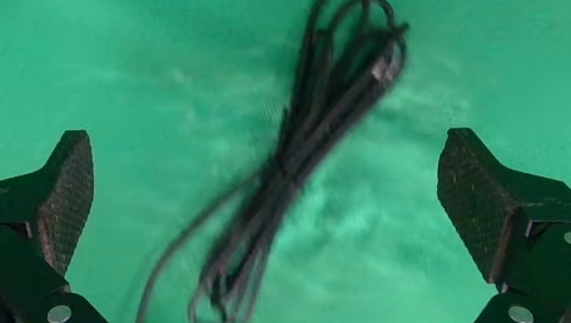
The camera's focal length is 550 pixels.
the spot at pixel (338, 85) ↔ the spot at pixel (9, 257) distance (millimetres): 149
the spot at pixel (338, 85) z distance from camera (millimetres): 215
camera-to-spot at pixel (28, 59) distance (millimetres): 189
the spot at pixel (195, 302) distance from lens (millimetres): 237
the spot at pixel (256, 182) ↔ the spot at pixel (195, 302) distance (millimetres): 60
